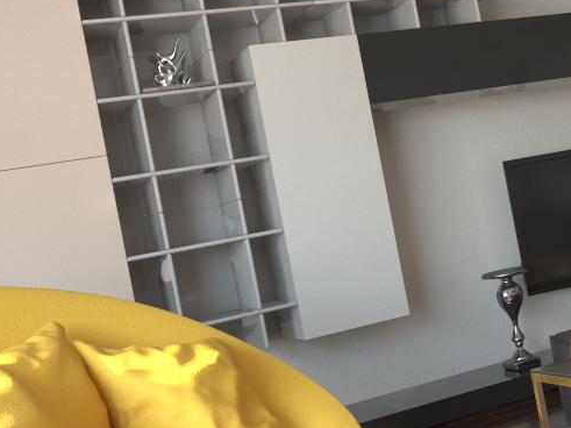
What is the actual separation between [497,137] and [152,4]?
5.87 feet

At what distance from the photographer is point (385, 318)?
456 cm

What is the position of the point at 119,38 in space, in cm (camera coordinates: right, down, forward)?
(-68, -73, 452)

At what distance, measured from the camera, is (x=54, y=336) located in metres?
2.86

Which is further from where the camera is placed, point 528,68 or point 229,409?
point 528,68

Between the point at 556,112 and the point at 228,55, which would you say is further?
the point at 556,112

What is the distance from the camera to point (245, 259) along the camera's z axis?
176 inches

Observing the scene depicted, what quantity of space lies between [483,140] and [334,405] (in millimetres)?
2518

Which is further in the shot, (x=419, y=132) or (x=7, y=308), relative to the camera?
(x=419, y=132)

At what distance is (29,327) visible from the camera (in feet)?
9.95

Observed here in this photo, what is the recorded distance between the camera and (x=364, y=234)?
456cm

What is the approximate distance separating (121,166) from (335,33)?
113 centimetres

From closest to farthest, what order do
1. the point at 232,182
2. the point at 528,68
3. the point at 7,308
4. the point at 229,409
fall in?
the point at 229,409, the point at 7,308, the point at 232,182, the point at 528,68

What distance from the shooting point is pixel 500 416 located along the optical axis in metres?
4.38

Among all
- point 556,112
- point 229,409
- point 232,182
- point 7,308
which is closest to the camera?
point 229,409

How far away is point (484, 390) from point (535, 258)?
2.74ft

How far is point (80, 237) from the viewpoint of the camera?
168 inches

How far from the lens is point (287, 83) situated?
452 cm

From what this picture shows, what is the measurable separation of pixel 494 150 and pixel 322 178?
1.12m

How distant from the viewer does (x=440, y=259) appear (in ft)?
16.6

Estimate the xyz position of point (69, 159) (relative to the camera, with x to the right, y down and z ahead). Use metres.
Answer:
(-0.82, -0.21, 4.27)

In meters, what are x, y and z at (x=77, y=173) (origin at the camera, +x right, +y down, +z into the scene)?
(-0.79, -0.16, 4.28)

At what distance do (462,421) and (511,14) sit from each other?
2153 millimetres
